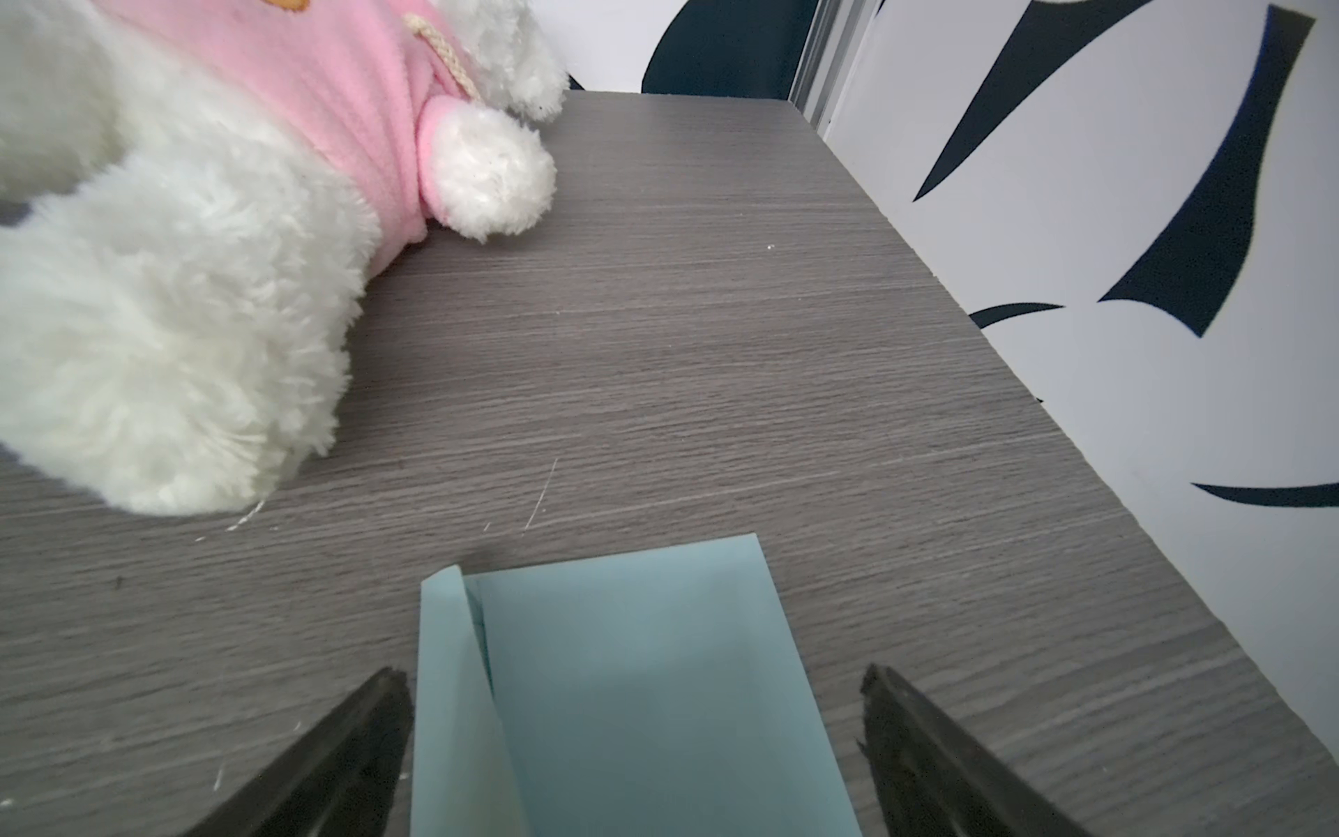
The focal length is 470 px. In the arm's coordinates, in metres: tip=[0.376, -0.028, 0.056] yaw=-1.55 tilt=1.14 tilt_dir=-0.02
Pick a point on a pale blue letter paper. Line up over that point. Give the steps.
Pale blue letter paper: at (652, 724)
Going straight down, the gripper lands at: (634, 723)
Error right in the picture ≈ 0.005 m
Error up in the picture ≈ 0.000 m
Picture right, in the arm's axes = (cos(yaw), sin(yaw)) = (cos(-1.55), sin(-1.55)) = (0.021, -1.000)
Picture up, in the arm's axes = (-sin(yaw), cos(yaw)) = (1.000, 0.021)
Move = error right × picture right + error up × picture up = 0.005 × (0.021, -1.000) + 0.000 × (1.000, 0.021) = (0.000, -0.005) m
Target = tip + move = (0.376, -0.028) + (0.000, -0.005) = (0.376, -0.033) m
Length of the move = √(0.000² + (-0.005)²) = 0.005 m
Lined up before moving (within 0.02 m)? 0.005 < 0.02, so yes
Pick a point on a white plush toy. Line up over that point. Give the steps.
White plush toy: at (167, 325)
Going straight down, the gripper lands at: (634, 723)
Error right in the picture ≈ -0.106 m
Error up in the picture ≈ 0.056 m
Picture right, in the arm's axes = (cos(yaw), sin(yaw)) = (cos(-1.55), sin(-1.55)) = (0.021, -1.000)
Picture up, in the arm's axes = (-sin(yaw), cos(yaw)) = (1.000, 0.021)
Move = error right × picture right + error up × picture up = -0.106 × (0.021, -1.000) + 0.056 × (1.000, 0.021) = (0.054, 0.107) m
Target = tip + move = (0.376, -0.028) + (0.054, 0.107) = (0.430, 0.079) m
Length of the move = √(0.054² + 0.107²) = 0.120 m
Lined up before moving (within 0.02 m)? 0.120 ≥ 0.02, so no
